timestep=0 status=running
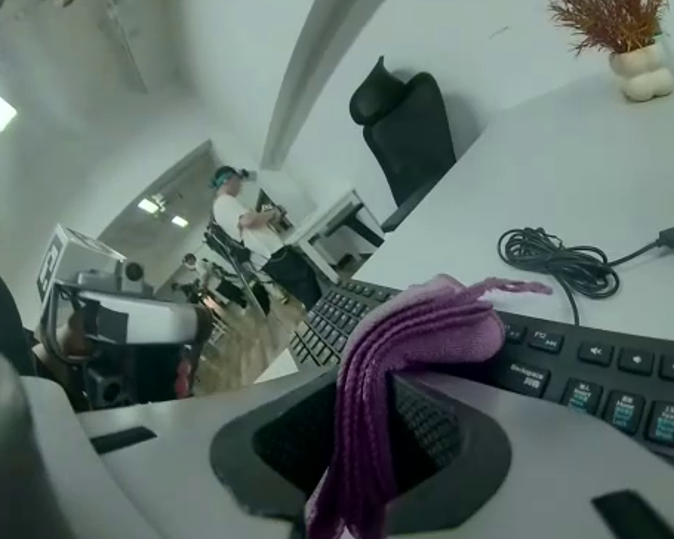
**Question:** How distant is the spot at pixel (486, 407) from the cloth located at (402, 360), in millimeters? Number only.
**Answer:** 42

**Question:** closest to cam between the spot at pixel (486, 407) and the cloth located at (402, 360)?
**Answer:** spot at pixel (486, 407)

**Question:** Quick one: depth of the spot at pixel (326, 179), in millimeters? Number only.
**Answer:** 1775

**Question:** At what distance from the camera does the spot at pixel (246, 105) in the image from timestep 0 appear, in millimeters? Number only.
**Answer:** 1429

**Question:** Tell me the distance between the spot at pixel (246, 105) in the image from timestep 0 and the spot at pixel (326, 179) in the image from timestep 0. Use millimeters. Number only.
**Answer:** 862

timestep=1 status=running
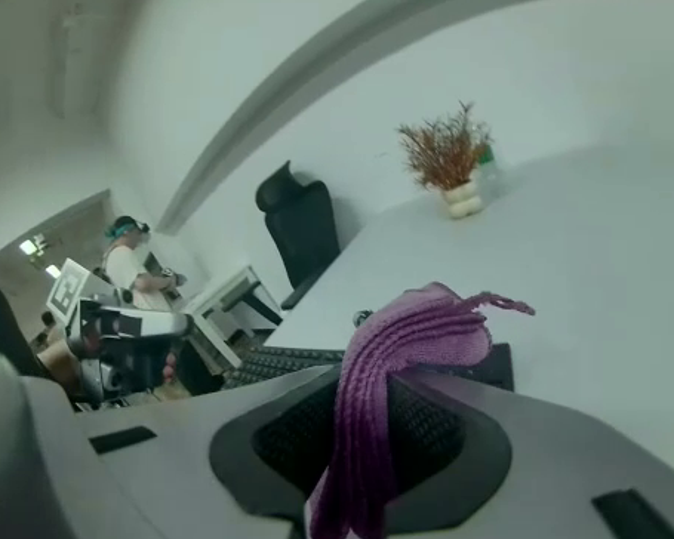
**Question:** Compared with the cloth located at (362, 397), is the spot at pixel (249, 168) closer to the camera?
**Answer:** No.

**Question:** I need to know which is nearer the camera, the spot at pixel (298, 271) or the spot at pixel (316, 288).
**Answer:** spot at pixel (316, 288)

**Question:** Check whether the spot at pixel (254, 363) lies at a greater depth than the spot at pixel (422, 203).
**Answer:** No.

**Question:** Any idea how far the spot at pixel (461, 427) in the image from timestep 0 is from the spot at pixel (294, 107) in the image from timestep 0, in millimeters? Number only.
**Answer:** 1734

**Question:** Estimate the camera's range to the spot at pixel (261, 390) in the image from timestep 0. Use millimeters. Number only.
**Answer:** 80

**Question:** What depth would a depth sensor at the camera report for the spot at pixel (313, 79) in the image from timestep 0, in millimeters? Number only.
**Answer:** 1019

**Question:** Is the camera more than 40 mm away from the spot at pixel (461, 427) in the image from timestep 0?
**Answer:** Yes.

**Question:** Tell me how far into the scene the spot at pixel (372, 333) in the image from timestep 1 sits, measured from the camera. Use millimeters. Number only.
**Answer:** 96

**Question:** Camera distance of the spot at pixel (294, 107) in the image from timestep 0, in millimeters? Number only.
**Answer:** 1313

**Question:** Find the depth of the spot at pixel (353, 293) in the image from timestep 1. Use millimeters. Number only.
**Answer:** 473

